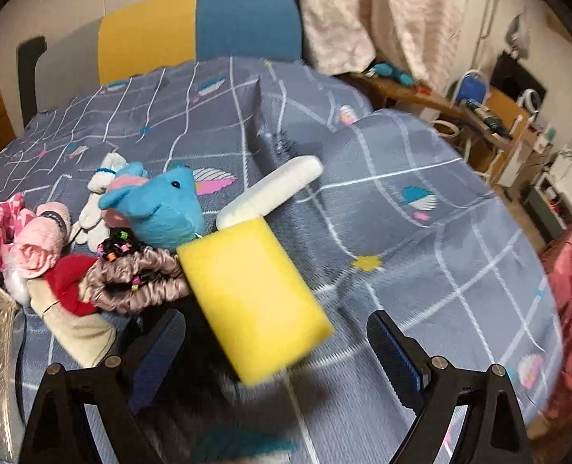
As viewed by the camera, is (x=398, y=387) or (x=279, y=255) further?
(x=279, y=255)

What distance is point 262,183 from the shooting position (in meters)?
0.187

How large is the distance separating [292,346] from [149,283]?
108 millimetres

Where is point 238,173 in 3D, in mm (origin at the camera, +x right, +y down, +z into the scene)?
(-58, -72, 283)

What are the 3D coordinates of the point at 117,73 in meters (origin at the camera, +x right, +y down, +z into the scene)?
(-0.586, -0.576, 0.544)

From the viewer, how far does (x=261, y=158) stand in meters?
0.292

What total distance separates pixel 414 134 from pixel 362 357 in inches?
14.42

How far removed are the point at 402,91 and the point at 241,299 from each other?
2.879 feet

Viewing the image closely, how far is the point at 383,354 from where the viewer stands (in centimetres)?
8.8

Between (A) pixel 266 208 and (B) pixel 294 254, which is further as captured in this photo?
(B) pixel 294 254

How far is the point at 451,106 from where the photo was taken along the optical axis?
0.743m

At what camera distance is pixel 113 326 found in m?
0.142

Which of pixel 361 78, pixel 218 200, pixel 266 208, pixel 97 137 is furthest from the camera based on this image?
pixel 361 78

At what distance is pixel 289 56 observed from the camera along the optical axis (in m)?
0.699

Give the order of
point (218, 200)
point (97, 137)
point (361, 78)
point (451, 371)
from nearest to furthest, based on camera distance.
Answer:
point (451, 371) → point (218, 200) → point (97, 137) → point (361, 78)

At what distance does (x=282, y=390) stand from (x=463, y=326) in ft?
0.614

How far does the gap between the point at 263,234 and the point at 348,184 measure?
0.495 ft

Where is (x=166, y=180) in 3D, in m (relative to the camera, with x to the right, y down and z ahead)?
(-0.092, -0.041, 0.166)

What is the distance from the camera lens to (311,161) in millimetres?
185

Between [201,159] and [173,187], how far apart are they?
0.491 ft

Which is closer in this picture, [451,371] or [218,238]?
[451,371]

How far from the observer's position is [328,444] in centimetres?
11.2

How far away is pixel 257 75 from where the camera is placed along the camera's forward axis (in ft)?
1.331
